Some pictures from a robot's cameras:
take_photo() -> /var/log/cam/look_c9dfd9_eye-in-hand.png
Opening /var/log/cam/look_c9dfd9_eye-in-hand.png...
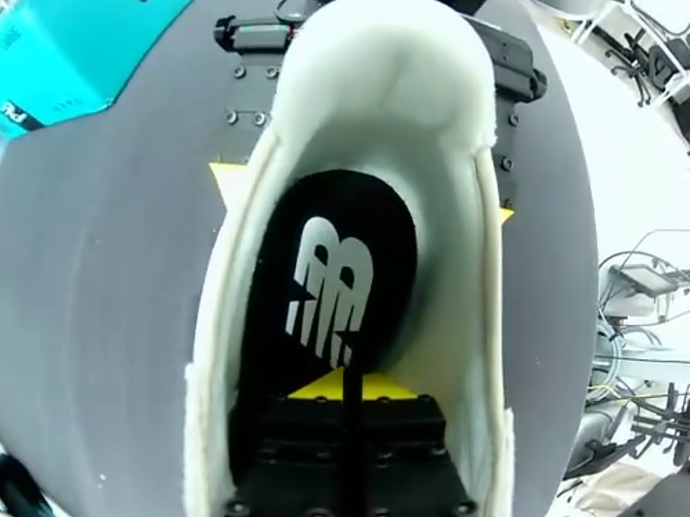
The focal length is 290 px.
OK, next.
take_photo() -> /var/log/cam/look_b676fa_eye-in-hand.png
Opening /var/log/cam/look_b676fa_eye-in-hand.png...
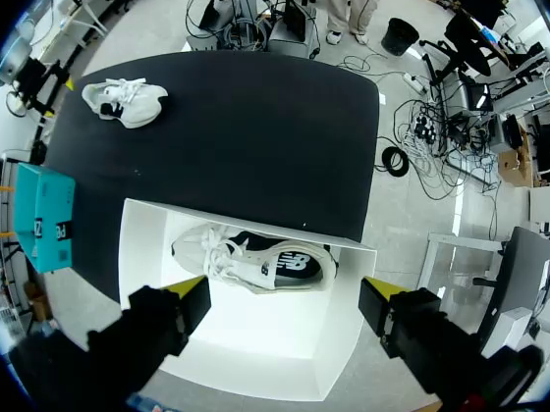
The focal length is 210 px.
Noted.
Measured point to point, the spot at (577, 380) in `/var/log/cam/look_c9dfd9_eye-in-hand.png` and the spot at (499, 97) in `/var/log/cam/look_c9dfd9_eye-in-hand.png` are 7.3 inches apart.
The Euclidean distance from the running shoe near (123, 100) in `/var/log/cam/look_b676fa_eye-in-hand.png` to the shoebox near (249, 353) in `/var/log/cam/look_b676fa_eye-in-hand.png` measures 25.3 inches.
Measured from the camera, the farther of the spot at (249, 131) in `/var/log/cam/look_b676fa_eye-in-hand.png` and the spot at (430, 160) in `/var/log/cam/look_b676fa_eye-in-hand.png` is the spot at (430, 160) in `/var/log/cam/look_b676fa_eye-in-hand.png`.
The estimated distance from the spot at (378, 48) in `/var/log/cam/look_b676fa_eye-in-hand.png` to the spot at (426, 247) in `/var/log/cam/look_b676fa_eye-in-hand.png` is 63.5 inches.
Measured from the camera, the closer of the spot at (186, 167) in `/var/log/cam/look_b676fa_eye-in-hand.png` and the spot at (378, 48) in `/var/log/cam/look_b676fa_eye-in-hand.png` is the spot at (186, 167) in `/var/log/cam/look_b676fa_eye-in-hand.png`.
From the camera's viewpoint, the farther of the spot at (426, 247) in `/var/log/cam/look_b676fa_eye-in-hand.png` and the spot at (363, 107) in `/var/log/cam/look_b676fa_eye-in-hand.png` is the spot at (426, 247) in `/var/log/cam/look_b676fa_eye-in-hand.png`.
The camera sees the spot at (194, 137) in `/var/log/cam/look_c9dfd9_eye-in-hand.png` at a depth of 6.3 inches.
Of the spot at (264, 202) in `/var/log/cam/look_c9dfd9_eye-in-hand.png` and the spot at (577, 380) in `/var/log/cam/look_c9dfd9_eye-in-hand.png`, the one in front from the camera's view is the spot at (264, 202) in `/var/log/cam/look_c9dfd9_eye-in-hand.png`.
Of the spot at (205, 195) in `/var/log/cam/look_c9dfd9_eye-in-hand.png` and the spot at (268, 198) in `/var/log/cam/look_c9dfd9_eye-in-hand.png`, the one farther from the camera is the spot at (205, 195) in `/var/log/cam/look_c9dfd9_eye-in-hand.png`.
